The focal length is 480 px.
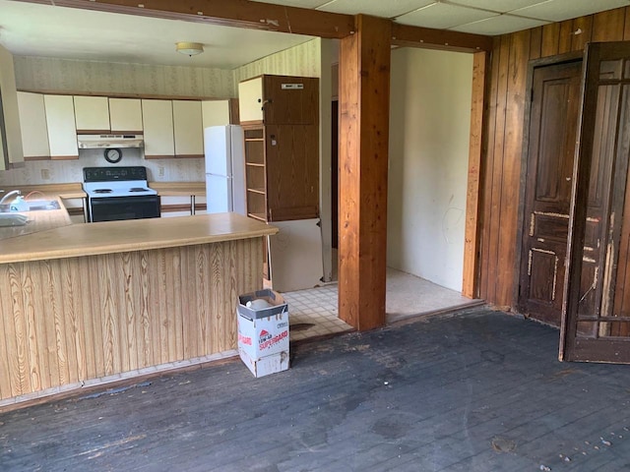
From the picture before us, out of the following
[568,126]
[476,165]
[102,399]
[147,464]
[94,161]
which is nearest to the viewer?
[147,464]

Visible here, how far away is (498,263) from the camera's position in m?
4.20

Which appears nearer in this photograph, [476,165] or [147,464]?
[147,464]

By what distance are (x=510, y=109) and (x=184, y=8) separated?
267 centimetres

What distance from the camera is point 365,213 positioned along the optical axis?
357cm

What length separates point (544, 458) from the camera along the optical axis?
7.27ft

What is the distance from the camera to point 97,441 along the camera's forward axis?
7.73 ft

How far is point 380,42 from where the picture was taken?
3.41 metres

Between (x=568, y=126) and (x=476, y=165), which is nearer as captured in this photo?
(x=568, y=126)

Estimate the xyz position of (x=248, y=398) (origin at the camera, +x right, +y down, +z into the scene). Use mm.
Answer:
(-384, 943, 2752)

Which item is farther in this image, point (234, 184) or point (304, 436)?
point (234, 184)

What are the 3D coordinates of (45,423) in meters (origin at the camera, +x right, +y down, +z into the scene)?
(-1.42, 0.99, 2.50)

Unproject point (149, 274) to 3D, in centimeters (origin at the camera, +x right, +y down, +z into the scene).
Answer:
(-105, 25, 300)

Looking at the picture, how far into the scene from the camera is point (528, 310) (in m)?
3.97

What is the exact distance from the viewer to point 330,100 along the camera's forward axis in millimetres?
4559

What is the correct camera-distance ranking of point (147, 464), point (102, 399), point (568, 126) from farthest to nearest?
point (568, 126) → point (102, 399) → point (147, 464)

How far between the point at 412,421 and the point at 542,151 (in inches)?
94.5

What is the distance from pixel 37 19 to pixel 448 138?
3.65m

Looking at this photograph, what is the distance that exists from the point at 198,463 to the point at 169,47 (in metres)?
4.08

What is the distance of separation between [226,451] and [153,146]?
14.5 feet

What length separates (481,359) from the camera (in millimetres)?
3238

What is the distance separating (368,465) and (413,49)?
409cm

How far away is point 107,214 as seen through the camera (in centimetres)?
543
